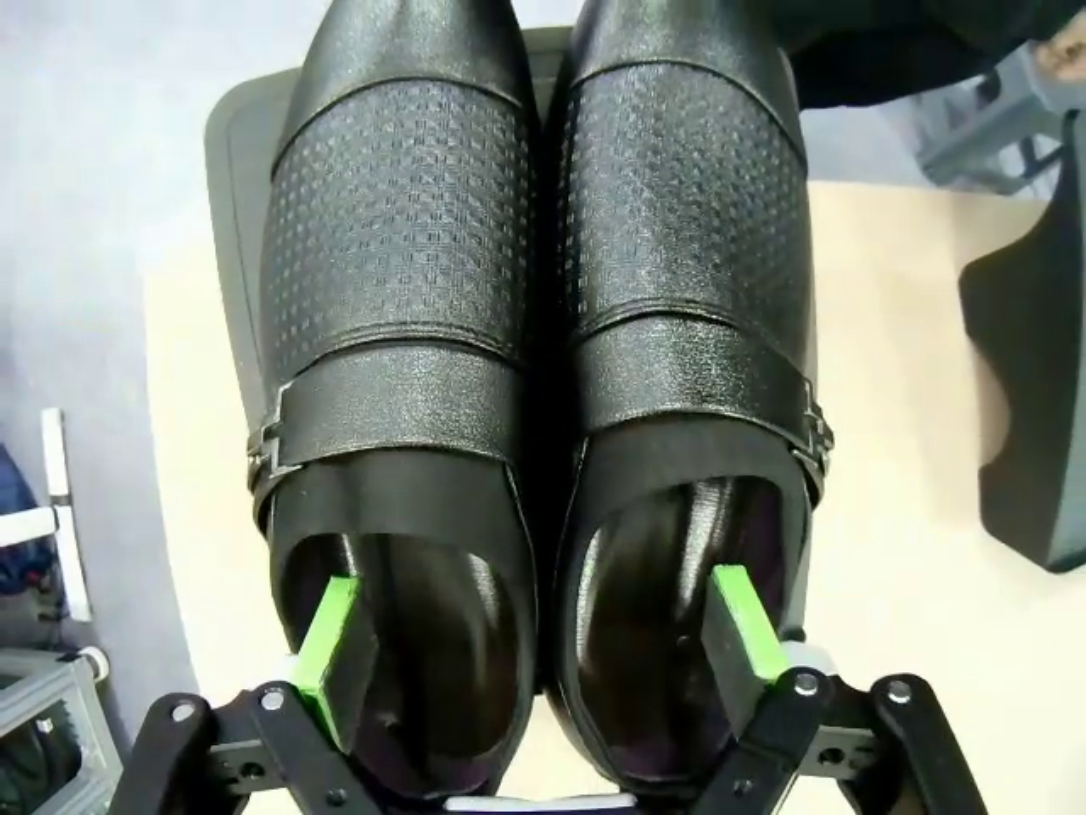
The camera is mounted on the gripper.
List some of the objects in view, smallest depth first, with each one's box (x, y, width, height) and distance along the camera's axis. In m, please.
- dark gray plastic object: [205, 27, 365, 403]; 0.182 m
- dark gray plastic object: [960, 114, 126, 458]; 0.258 m
- gray plastic stool: [918, 46, 168, 149]; 1.059 m

